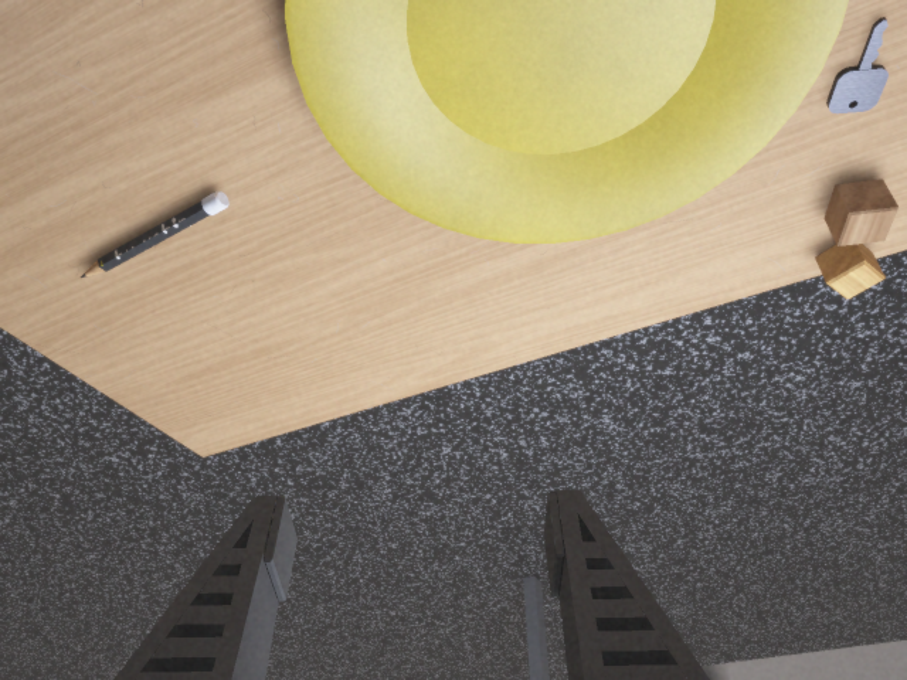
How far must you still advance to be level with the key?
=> 0.243 meters
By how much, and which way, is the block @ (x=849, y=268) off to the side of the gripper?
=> Right: 0.227 meters
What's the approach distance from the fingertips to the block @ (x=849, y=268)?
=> 0.245 meters
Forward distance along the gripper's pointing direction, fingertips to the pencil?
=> 0.252 meters
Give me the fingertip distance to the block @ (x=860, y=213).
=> 0.326 meters
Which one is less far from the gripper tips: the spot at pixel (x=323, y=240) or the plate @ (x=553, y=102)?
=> The plate
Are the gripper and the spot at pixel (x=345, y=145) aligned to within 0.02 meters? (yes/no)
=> No
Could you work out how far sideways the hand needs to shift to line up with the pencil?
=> Left: 0.152 meters
